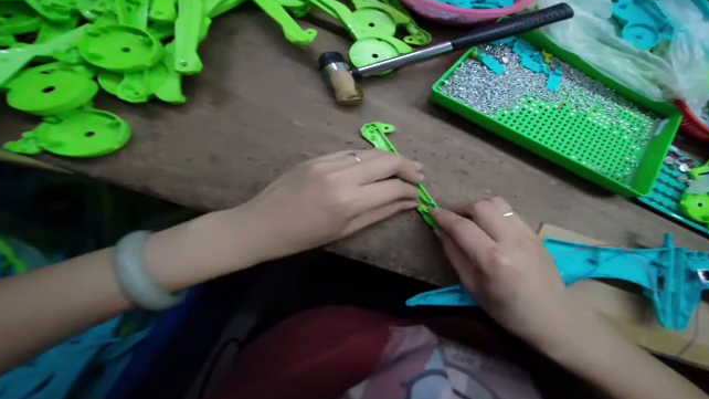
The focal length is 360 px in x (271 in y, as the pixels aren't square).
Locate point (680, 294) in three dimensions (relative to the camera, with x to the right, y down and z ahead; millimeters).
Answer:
(290, 122, 287)

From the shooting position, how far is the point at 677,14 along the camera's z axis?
0.247 m

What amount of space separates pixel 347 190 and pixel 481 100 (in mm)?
171

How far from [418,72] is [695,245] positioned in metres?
0.382

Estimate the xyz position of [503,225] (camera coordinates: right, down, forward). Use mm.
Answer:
(103, 26, 247)

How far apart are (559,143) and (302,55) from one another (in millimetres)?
270

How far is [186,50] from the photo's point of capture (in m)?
0.297

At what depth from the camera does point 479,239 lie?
0.243 meters

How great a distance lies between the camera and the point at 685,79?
0.828 ft

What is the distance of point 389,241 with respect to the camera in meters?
0.317

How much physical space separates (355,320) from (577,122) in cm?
32.8

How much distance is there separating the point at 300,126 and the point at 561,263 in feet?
0.892

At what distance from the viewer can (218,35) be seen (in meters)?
0.340

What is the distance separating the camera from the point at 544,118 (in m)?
0.310

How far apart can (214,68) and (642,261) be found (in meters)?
0.440

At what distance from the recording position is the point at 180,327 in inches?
24.24

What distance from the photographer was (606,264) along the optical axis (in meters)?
0.289

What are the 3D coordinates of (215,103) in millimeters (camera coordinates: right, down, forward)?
(-112, -108, 333)
